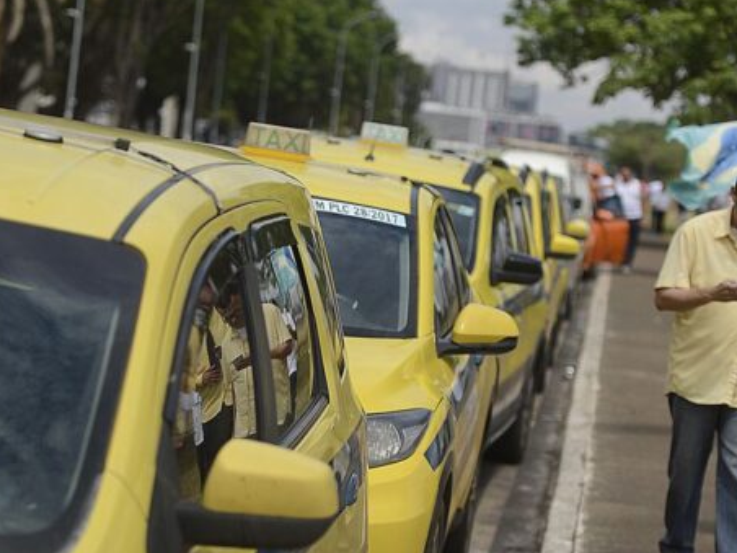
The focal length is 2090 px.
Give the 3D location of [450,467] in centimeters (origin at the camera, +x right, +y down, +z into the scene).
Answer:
(29, 68, 746)

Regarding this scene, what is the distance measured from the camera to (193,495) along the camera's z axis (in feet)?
12.0

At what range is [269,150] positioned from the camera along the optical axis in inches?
360

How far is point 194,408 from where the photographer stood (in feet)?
12.2

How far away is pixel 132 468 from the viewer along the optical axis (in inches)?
126

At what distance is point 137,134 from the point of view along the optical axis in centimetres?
504

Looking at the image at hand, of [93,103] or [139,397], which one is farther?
[93,103]

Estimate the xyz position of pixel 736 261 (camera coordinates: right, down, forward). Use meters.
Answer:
(1.49, -0.06, 8.52)

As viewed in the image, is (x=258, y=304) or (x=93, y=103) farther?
(x=93, y=103)

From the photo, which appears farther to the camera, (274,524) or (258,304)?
(258,304)

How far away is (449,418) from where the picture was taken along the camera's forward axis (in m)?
7.50

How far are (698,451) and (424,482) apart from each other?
216cm

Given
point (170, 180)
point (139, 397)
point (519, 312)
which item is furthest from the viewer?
point (519, 312)

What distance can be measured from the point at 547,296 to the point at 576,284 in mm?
12017

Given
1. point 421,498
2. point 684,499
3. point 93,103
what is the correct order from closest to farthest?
point 421,498 → point 684,499 → point 93,103

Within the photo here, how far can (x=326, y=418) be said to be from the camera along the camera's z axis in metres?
4.91

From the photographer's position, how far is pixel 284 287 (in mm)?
4708

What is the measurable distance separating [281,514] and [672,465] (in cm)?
561

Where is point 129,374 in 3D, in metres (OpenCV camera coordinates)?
(-0.38, 0.16, 3.33)

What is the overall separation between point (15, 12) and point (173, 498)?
44.2 m

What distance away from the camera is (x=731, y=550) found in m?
8.43

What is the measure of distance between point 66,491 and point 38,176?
2.39 feet

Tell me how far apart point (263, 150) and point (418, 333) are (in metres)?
1.64
